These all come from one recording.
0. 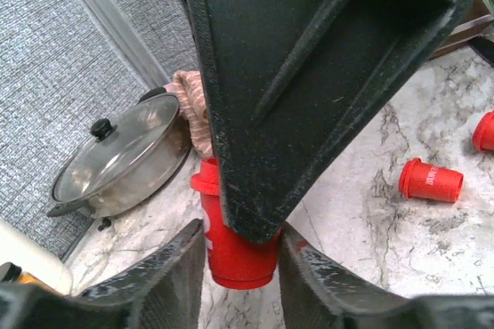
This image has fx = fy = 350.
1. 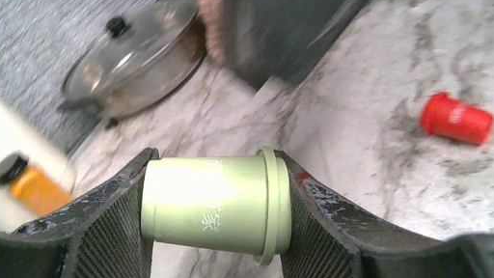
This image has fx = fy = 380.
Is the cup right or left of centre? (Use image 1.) right
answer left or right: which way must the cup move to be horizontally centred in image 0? left
